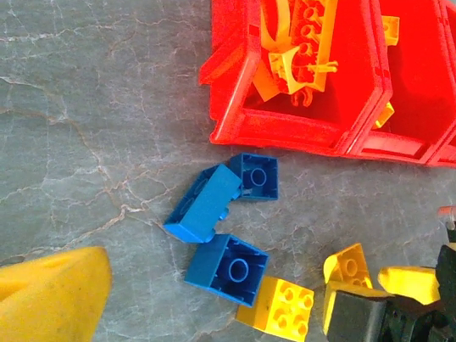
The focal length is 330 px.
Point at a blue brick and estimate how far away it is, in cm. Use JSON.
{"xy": [226, 267], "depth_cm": 19.3}
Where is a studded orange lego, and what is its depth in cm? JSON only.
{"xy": [280, 314], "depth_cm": 20.6}
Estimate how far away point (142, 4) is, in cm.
24.7
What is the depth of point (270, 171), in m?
0.25
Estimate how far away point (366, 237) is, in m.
0.32
